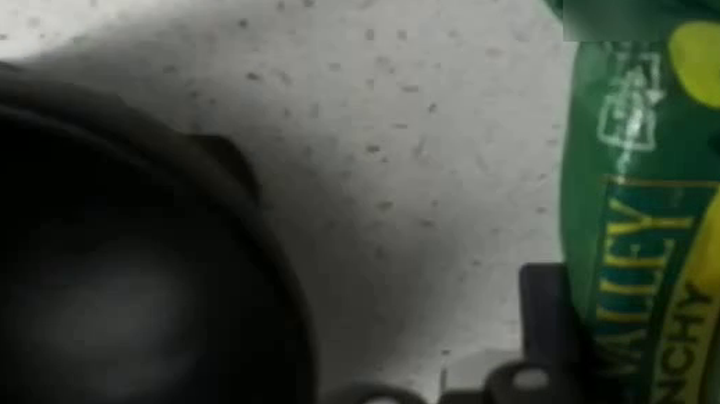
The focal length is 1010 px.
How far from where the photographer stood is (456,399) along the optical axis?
0.131m

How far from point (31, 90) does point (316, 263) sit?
0.098 meters

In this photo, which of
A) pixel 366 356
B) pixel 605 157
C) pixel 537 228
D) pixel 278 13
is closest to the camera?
pixel 605 157

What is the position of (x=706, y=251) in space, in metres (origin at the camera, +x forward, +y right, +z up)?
(0.133, 0.047, -0.007)

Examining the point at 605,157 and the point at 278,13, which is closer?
the point at 605,157

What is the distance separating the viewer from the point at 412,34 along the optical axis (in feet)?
0.764

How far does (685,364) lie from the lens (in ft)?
0.455

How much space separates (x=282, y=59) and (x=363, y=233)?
5.0 cm

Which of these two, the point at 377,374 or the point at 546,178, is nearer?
the point at 546,178

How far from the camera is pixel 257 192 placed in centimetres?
25.2

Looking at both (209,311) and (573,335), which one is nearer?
(573,335)

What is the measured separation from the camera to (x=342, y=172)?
25.0 centimetres

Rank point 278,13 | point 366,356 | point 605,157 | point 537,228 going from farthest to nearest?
point 366,356 > point 537,228 > point 278,13 > point 605,157

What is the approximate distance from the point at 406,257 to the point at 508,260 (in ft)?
0.086

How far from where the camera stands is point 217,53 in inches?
9.34

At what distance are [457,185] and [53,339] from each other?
10.4 centimetres

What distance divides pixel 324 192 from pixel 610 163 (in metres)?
0.128

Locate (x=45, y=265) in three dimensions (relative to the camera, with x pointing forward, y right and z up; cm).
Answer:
(24.9, -7.3, -1.5)

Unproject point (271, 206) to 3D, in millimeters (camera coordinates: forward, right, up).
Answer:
(256, -21, -1)

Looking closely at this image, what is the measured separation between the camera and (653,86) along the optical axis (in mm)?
127

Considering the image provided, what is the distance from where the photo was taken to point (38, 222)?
9.57 inches

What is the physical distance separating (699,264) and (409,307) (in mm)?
140

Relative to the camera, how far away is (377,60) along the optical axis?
23.6 centimetres
